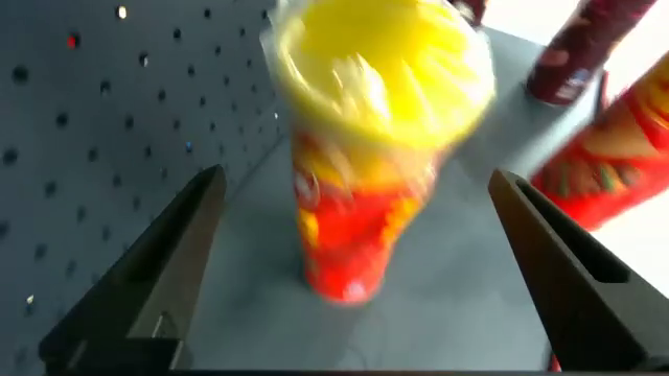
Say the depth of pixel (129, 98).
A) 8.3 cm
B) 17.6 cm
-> B
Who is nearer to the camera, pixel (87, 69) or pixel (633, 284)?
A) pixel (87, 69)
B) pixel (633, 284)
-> B
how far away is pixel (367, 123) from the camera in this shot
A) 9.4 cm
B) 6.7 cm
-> A
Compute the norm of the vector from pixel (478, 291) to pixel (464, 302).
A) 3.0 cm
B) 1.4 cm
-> B
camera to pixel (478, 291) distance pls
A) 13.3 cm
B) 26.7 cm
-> B
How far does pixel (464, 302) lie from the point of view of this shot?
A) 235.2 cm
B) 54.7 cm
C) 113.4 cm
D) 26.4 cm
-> D
